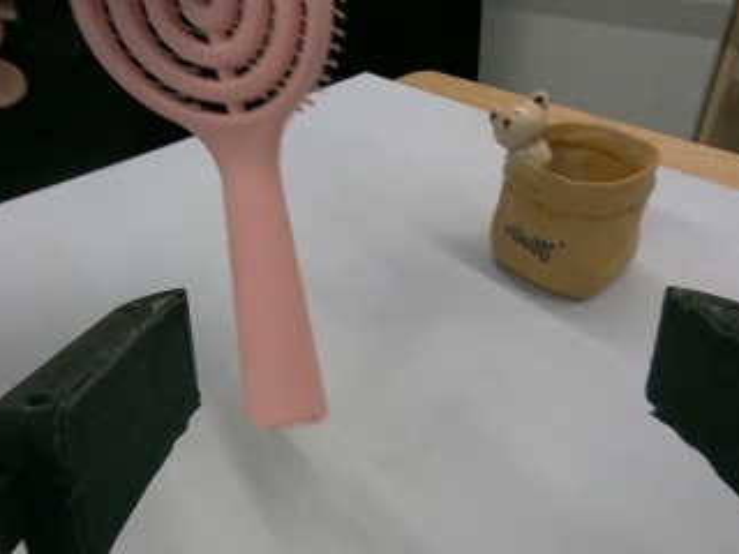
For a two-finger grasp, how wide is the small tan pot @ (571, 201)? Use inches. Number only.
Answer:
2.9
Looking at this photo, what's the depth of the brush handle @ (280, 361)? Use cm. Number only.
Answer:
17.0
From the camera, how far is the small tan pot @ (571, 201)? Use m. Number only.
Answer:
0.251
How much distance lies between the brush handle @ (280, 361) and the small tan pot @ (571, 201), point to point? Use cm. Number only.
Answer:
16.7
